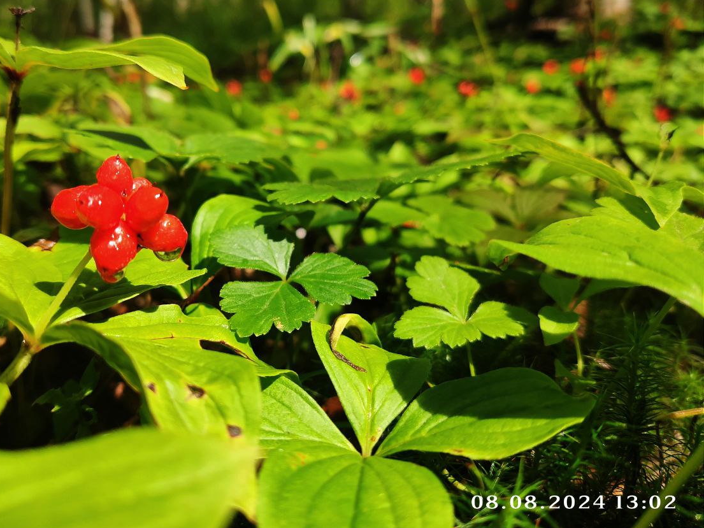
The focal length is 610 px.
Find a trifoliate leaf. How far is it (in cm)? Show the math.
Pixel: (264, 307)
Opposite edges: (220, 304), (315, 311)
Apparent size = sqrt((315 - 220)^2 + (311 - 304)^2) = 95 px
Real size ≈ 2.3 cm
Distance = focal length * real size / apparent size = 610 * 2.3 / 95 = 14.8 cm
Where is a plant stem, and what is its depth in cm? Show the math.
Pixel: (10, 153)
Opposite edges: (5, 235), (15, 78)
Apparent size = sqrt((15 - 5)^2 + (235 - 78)^2) = 157 px
Real size ≈ 4.2 cm
Distance = focal length * real size / apparent size = 610 * 4.2 / 157 = 16.3 cm
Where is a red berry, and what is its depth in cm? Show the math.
Pixel: (113, 249)
Opposite edges: (102, 278), (124, 223)
Apparent size = sqrt((124 - 102)^2 + (278 - 223)^2) = 59 px
Real size ≈ 1.1 cm
Distance = focal length * real size / apparent size = 610 * 1.1 / 59 = 11.4 cm
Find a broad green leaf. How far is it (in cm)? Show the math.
Pixel: (486, 415)
Opposite edges: (390, 432), (592, 399)
Apparent size = sqrt((592 - 390)^2 + (432 - 399)^2) = 205 px
Real size ≈ 4.2 cm
Distance = focal length * real size / apparent size = 610 * 4.2 / 205 = 12.5 cm
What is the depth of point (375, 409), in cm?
13.5
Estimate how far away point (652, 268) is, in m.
0.117
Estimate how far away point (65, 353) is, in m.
0.190
